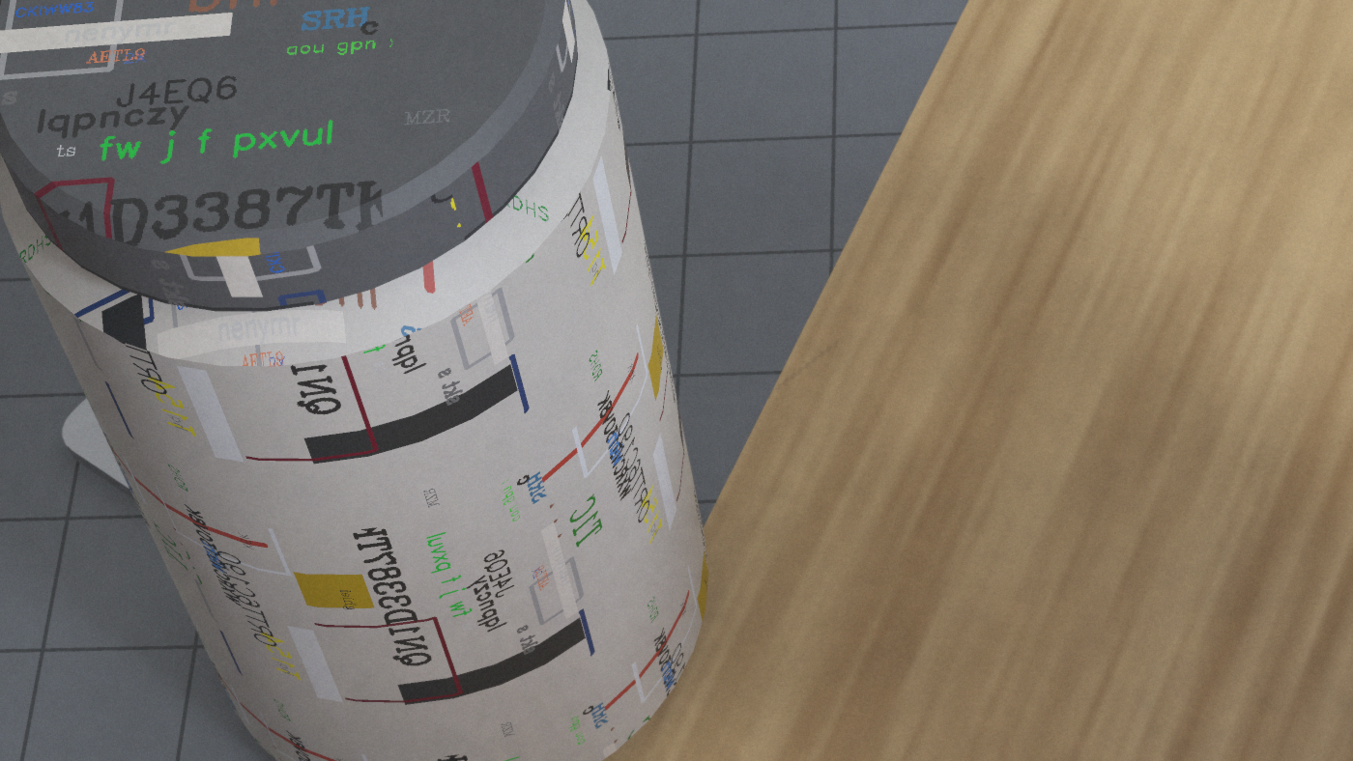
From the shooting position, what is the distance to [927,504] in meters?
0.505

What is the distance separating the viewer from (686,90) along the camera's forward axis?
56.4 cm

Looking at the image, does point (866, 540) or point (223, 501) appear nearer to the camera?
point (223, 501)

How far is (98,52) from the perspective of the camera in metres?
0.385

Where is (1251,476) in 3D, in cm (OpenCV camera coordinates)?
(9.4, 1.6, 50.1)

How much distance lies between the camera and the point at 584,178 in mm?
390

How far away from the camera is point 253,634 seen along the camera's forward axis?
1.447ft

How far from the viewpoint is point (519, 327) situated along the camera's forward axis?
0.391 metres

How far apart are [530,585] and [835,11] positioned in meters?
0.177

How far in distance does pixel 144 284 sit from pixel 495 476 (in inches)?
2.30

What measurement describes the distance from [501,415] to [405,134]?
0.046m

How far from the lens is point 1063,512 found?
50.1 centimetres

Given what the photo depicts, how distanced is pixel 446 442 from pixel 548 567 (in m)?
0.039

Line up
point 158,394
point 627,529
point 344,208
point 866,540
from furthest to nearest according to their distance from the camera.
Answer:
point 866,540 > point 627,529 > point 158,394 > point 344,208

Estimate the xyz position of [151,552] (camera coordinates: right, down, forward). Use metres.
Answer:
(-0.089, 0.029, 0.517)

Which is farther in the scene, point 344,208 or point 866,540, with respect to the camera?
point 866,540

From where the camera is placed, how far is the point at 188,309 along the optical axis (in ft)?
1.244

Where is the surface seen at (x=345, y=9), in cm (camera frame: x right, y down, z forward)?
(-4.2, -4.7, 38.4)

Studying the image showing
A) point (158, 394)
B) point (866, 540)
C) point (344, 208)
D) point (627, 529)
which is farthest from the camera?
point (866, 540)

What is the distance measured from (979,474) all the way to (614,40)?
4.73 inches

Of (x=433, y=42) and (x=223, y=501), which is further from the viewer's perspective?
(x=223, y=501)

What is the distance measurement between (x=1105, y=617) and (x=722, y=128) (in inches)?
4.87

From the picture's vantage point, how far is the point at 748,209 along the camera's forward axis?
21.48 inches
